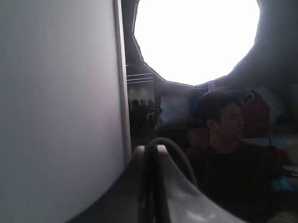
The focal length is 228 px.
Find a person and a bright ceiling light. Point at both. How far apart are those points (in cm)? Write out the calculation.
Person: at (223, 139), depth ≈ 125.8 cm
Bright ceiling light: at (195, 36), depth ≈ 158.8 cm
Gap in the image plane ≈ 66.0 cm
Depth gap = 158.8 - 125.8 = 33.0 cm
Total distance = sqrt(gap in the image plane^2 + depth gap^2) = sqrt(66.0^2 + 33.0^2) = 73.8 cm
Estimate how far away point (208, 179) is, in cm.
116.9
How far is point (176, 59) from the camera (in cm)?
168.9
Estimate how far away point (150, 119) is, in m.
4.28
